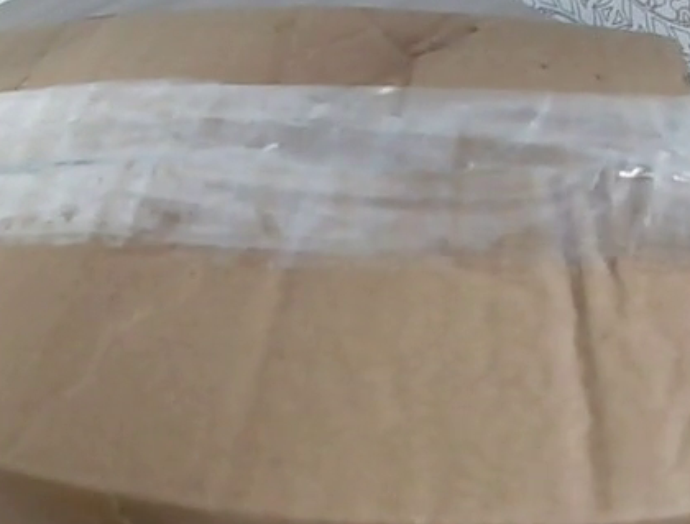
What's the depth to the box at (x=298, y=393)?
It's roughly 0.098 metres from the lens.
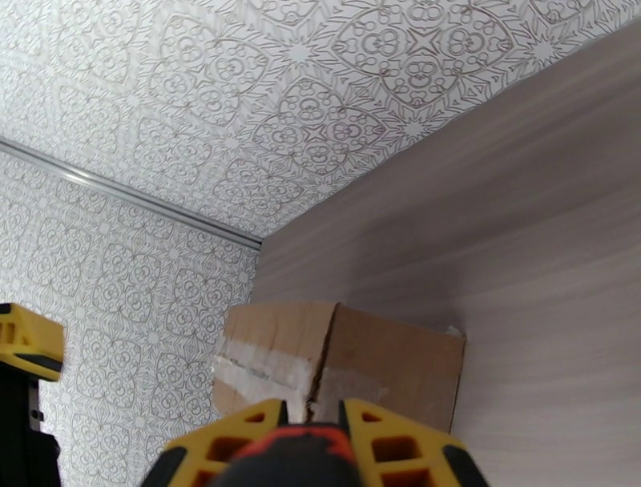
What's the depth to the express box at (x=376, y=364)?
It's roughly 0.232 metres from the lens.
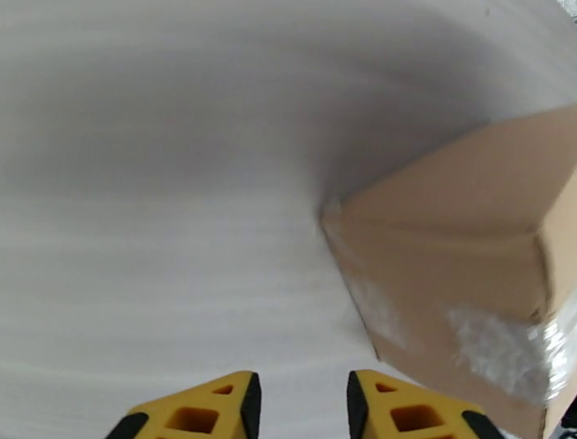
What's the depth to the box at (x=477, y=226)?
It's roughly 0.110 metres from the lens.
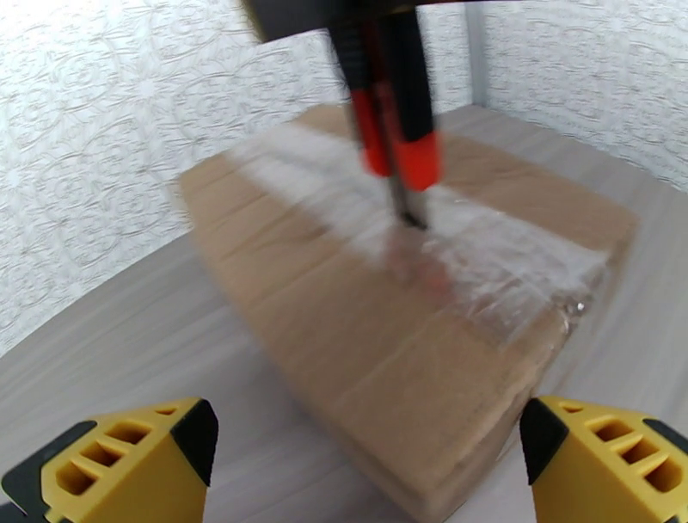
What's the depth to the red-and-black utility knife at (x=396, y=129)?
It's roughly 0.106 metres from the lens.
